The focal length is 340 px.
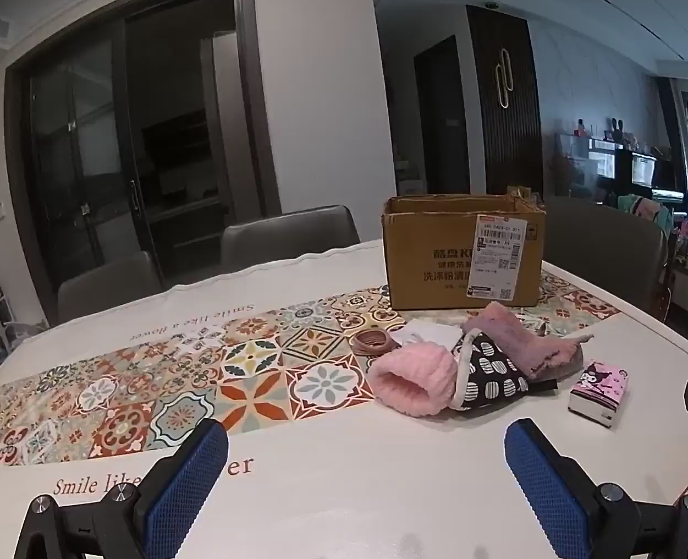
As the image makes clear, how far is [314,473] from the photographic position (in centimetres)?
25.1

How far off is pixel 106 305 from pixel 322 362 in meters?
0.752

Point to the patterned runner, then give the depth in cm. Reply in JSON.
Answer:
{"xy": [150, 392], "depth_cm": 39.3}

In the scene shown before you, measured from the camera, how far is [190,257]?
131.13 inches

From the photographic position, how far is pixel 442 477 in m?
0.228

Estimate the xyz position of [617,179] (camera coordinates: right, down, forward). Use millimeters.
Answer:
(2932, -1237, 2691)

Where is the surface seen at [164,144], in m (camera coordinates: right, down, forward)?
(-1.969, -1.535, 3.152)

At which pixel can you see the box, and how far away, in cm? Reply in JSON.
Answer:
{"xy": [464, 251], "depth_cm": 44.9}

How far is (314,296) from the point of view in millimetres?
607

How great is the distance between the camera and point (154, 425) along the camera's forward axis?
1.077 ft

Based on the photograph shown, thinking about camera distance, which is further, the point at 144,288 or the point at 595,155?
the point at 595,155

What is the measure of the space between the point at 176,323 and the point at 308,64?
136.7cm

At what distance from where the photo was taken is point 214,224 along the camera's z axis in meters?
3.320

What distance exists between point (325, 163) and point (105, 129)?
123.5 centimetres

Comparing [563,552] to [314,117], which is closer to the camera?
[563,552]

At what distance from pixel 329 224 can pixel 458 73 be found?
2635 millimetres

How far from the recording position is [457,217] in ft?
1.421

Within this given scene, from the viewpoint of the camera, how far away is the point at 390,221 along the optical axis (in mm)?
453

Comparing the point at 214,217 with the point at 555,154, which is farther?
the point at 214,217
